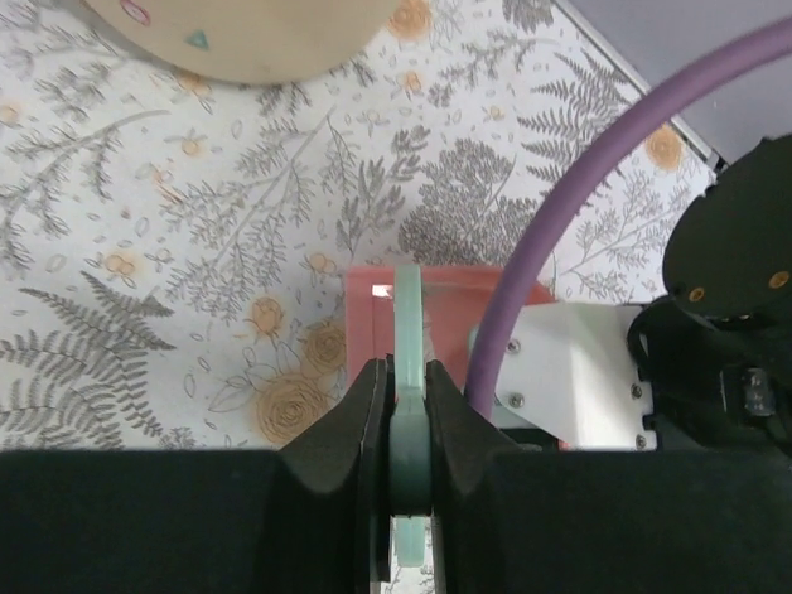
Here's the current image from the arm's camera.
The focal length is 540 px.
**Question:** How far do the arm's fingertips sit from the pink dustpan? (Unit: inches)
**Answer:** Distance is 7.7 inches.

